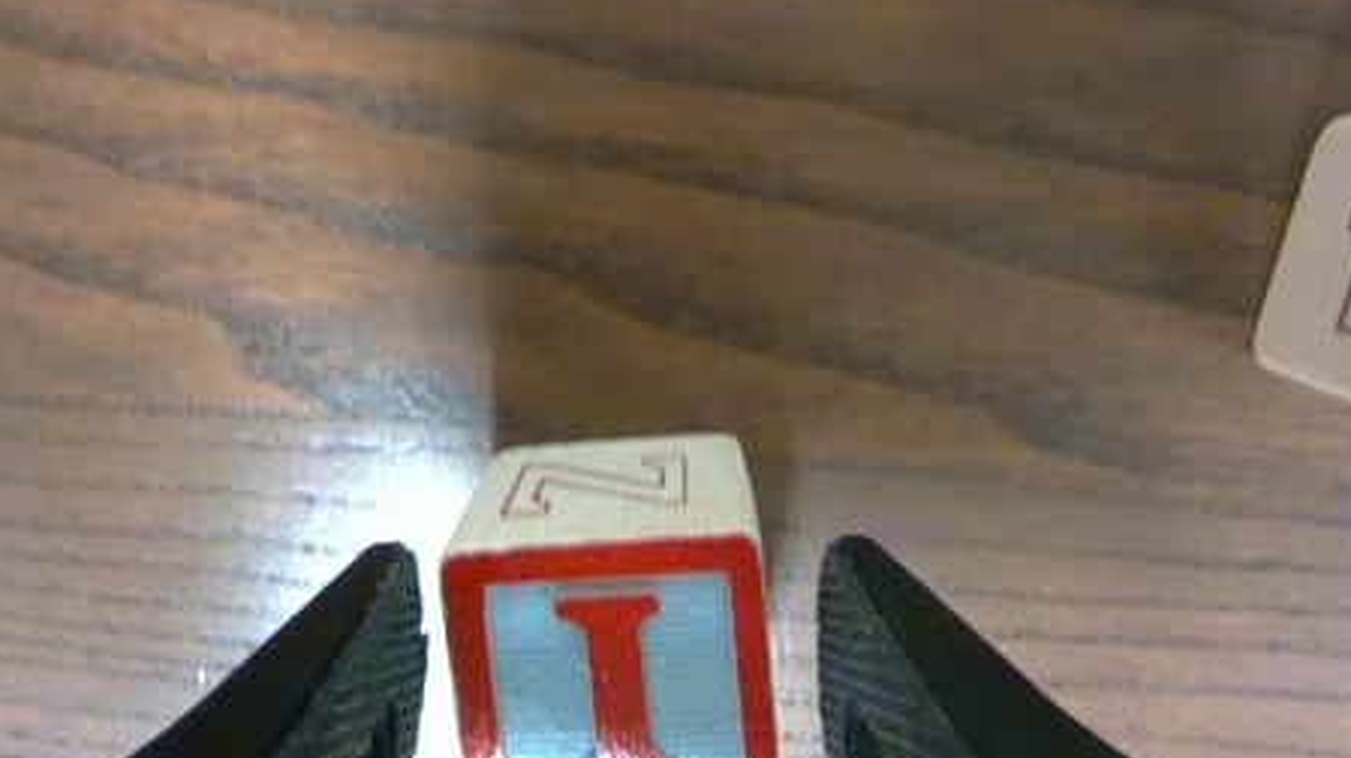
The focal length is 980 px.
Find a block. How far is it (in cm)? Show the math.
Pixel: (606, 557)
Edge pixels: (449, 639), (761, 615)
Size in pixels = √((761 − 449)² + (639 − 615)²) = 313 px
True size ≈ 2.9 cm
Depth = focal length × true size / size in pixels = 980 × 2.9 / 313 = 9.1 cm
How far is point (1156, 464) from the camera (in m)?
0.11
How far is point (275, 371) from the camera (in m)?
0.12
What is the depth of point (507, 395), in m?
0.12
